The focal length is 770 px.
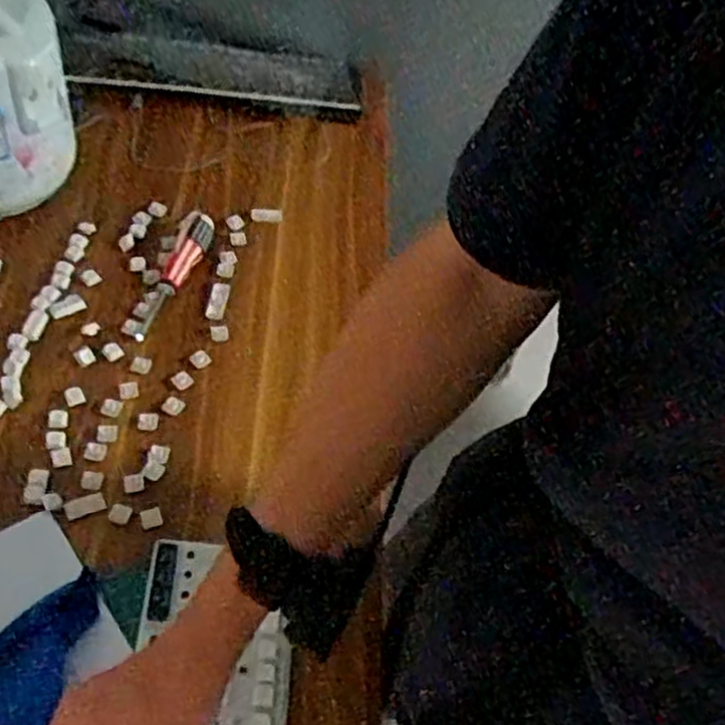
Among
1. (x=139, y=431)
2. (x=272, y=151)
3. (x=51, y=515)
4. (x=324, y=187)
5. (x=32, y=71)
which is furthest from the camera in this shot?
(x=272, y=151)

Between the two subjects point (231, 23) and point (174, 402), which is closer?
point (174, 402)

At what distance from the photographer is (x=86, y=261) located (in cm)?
89.5

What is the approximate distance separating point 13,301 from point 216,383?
254mm

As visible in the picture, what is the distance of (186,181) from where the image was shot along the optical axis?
41.33 inches

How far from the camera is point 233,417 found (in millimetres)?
787

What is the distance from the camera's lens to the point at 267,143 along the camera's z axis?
1.069m

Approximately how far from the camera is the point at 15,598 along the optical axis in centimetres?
65.9

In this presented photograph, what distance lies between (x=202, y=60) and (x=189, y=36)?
1.75 inches

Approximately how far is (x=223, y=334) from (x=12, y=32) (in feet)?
1.305

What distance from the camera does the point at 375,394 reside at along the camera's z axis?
31.43 inches

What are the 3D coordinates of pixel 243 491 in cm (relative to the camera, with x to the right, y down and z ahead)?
(-11.5, 12.4, 73.0)

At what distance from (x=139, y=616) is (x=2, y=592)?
0.136 meters

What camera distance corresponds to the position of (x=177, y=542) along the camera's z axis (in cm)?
68.1

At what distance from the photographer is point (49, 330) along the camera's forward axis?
2.724ft

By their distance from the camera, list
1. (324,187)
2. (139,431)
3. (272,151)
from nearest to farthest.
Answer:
1. (139,431)
2. (324,187)
3. (272,151)

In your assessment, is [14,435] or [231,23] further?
[231,23]

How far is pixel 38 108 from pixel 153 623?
0.594 metres

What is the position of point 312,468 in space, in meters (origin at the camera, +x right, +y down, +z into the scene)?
(-0.050, 0.104, 0.751)

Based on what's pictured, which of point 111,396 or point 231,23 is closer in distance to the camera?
point 111,396

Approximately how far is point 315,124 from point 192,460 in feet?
1.809

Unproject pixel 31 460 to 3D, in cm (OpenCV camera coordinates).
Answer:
(-31.8, 9.4, 71.3)

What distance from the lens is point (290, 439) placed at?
0.762 metres
